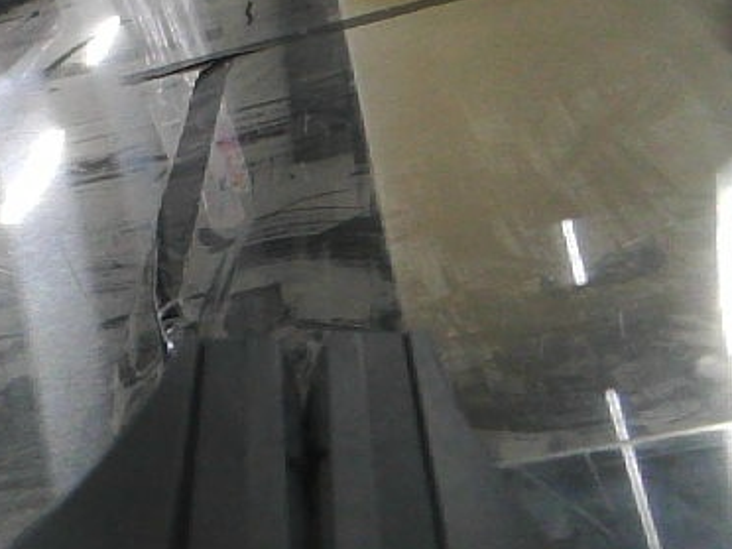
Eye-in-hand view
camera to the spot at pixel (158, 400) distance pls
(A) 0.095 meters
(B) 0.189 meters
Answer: A
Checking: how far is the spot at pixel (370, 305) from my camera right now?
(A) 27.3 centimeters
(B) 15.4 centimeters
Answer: A
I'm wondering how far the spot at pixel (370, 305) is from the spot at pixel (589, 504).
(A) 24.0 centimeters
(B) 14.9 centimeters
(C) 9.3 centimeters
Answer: C
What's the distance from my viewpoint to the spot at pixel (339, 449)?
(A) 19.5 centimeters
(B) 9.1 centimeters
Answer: B
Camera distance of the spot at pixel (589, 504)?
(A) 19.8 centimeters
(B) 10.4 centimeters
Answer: A
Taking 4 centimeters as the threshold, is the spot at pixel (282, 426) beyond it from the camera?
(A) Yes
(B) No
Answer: A
